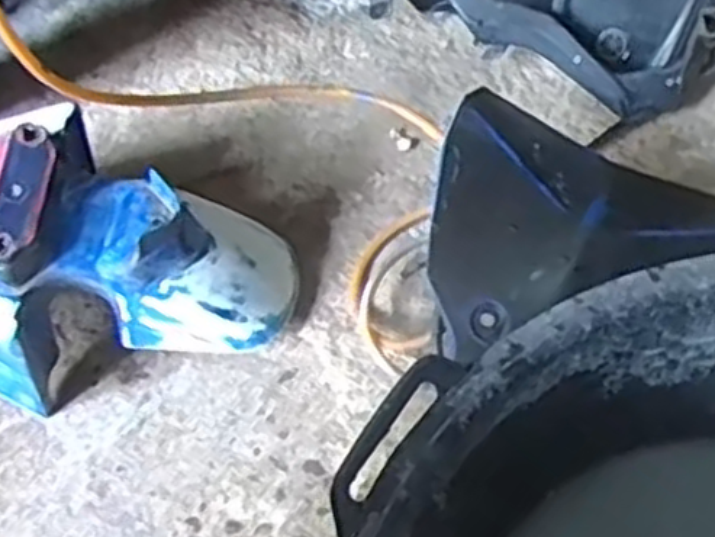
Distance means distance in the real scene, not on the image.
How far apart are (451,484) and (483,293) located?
0.175 m

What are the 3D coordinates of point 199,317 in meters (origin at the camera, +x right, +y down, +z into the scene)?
(-0.115, 0.037, 0.719)

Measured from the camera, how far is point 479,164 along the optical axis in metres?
0.699

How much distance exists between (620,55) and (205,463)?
1.568 ft

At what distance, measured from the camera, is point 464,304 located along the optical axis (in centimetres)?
67.6

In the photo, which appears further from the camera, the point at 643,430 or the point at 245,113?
the point at 245,113

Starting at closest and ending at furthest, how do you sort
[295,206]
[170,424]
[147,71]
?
[170,424] < [295,206] < [147,71]

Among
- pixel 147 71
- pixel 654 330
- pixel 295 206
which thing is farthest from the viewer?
pixel 147 71

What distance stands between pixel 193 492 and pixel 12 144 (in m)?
0.276

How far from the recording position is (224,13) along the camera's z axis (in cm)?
95.0

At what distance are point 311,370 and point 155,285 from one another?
138 millimetres

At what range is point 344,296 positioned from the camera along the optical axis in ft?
2.560

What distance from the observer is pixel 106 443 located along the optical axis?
2.462ft

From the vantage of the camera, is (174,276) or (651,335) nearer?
(651,335)

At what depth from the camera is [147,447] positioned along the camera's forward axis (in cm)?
74.4

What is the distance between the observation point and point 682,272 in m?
0.531

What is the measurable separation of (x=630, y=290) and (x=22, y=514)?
476 mm

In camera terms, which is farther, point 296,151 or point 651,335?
point 296,151

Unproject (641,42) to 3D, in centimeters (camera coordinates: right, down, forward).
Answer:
(23.8, -18.7, 81.4)

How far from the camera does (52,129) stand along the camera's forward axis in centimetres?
72.0

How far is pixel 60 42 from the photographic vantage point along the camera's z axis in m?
0.962

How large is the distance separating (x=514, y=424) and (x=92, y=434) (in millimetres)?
359

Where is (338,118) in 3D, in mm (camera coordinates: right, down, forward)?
(-16, -131, 874)
